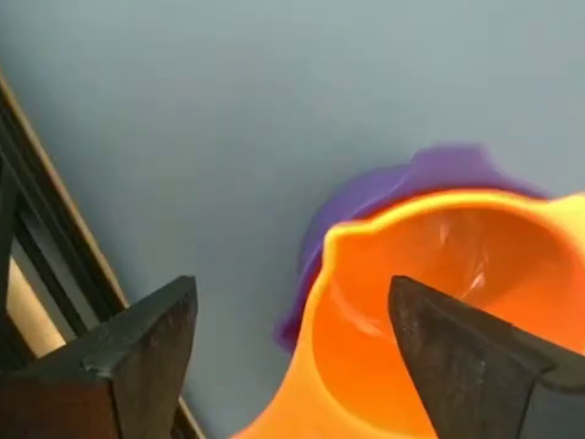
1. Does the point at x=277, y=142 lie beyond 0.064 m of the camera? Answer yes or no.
Yes
